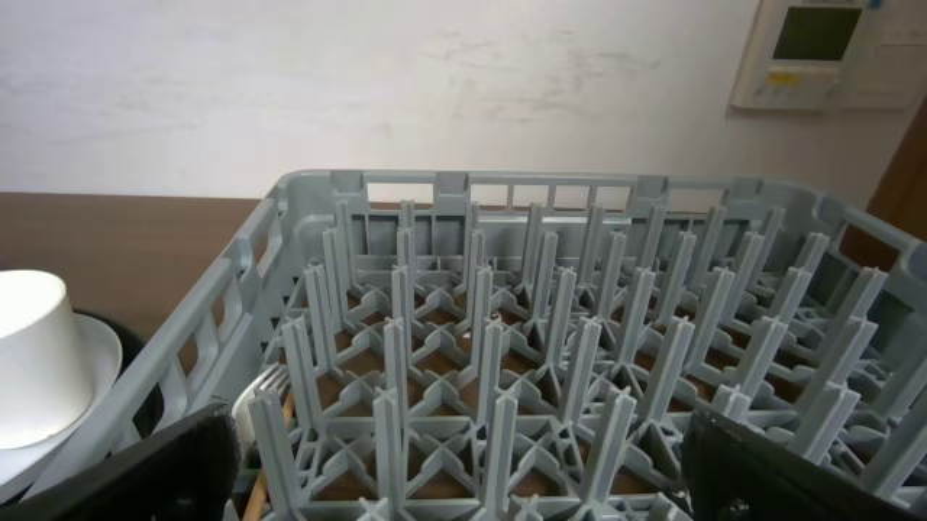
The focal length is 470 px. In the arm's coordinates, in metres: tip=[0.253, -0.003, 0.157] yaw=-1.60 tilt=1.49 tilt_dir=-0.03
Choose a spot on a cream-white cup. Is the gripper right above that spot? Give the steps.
Cream-white cup: pixel (47, 381)
Going straight down, the gripper lands: below the picture
Offset right in the picture ≈ -0.219 m
Offset up in the picture ≈ 0.117 m
Picture right, in the arm's axes = (cos(yaw), sin(yaw)) = (cos(-1.60), sin(-1.60)) = (-0.029, -1.000)
Picture up, in the arm's axes = (-sin(yaw), cos(yaw)) = (1.000, -0.029)
Move = offset right * picture right + offset up * picture up = -0.219 * (-0.029, -1.000) + 0.117 * (1.000, -0.029) = (0.123, 0.216) m
New position = tip + move = (0.253, -0.003) + (0.123, 0.216) = (0.376, 0.213) m
Distance to move = sqrt(0.123^2 + 0.216^2) = 0.249 m
Lined up (within 0.02 m)? 0.249 >= 0.02, so no
